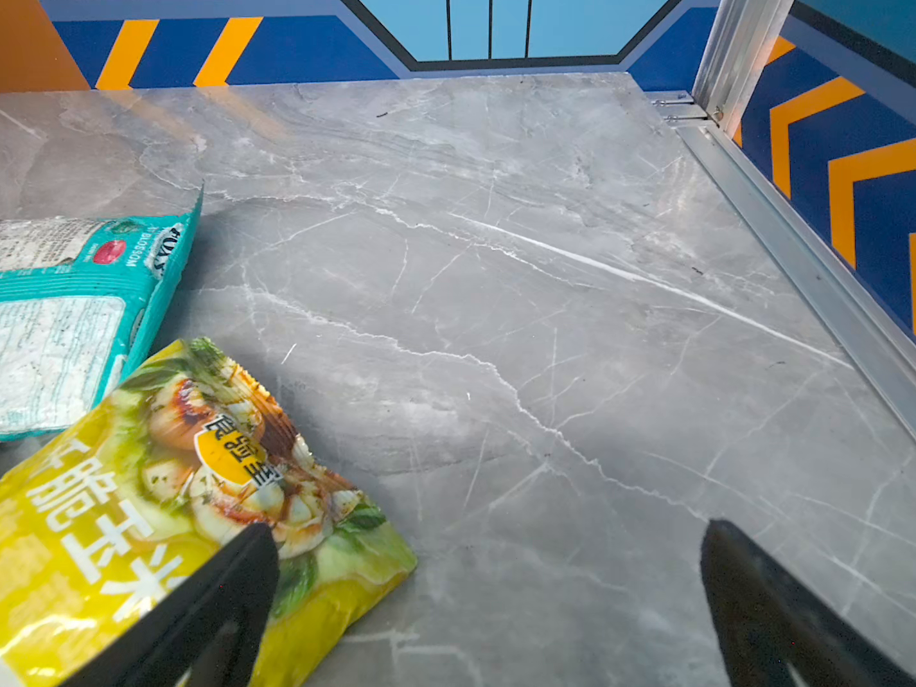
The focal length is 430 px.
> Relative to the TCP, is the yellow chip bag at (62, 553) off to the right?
No.
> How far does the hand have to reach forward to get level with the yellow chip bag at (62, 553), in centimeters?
1.3 centimeters.
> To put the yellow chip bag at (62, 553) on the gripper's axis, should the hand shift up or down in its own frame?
Down.
